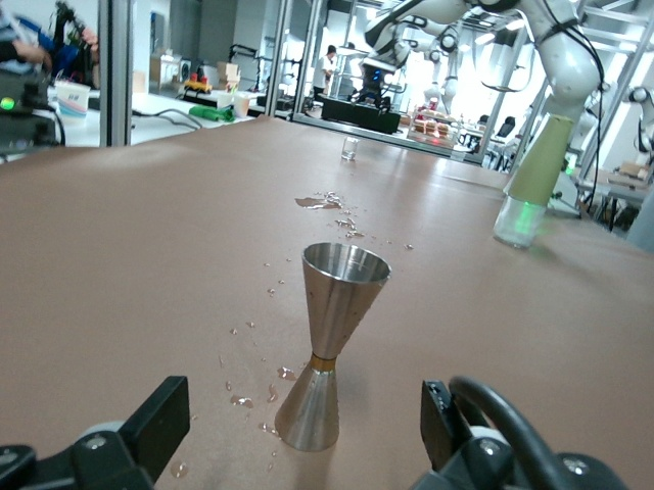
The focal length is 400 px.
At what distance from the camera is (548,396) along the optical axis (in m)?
0.332

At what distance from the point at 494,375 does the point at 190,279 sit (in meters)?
0.293

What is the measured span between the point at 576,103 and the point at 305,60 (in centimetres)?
169.8

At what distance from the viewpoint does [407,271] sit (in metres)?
0.517

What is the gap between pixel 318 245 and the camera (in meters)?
0.222

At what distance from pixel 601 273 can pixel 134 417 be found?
775 millimetres

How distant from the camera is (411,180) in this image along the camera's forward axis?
44.88 inches

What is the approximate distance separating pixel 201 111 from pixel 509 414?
1601 mm

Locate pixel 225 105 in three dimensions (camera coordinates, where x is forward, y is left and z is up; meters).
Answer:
(1.730, 0.459, 0.630)

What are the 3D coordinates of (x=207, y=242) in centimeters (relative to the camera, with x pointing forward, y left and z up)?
(46.8, 14.4, 0.8)

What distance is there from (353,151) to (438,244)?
2.274 feet

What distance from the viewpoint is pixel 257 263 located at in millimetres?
444

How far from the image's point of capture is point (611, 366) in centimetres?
39.9

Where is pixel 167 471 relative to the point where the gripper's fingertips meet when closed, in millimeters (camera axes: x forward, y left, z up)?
(41, 75, -54)

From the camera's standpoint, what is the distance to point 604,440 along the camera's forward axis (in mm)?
297

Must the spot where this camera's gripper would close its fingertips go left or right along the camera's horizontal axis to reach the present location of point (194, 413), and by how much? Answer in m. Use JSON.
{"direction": "left", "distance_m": 0.073}

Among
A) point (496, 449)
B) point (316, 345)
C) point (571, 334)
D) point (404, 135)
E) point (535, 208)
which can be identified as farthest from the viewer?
point (404, 135)

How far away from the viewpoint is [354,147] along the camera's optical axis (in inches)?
50.16

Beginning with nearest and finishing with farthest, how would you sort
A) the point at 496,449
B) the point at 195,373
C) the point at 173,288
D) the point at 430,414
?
1. the point at 496,449
2. the point at 430,414
3. the point at 195,373
4. the point at 173,288

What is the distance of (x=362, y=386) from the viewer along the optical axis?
0.976 feet

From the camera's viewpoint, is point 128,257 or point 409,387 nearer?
point 409,387

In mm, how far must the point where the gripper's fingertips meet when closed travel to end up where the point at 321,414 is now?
84

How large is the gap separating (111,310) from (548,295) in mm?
525

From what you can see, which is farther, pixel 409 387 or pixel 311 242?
pixel 311 242

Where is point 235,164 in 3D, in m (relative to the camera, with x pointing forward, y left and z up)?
(0.861, 0.206, 0.184)

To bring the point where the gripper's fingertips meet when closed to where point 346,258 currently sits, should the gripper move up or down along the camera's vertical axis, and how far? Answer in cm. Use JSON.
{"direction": "up", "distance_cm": 5.7}

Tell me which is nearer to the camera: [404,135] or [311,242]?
[311,242]
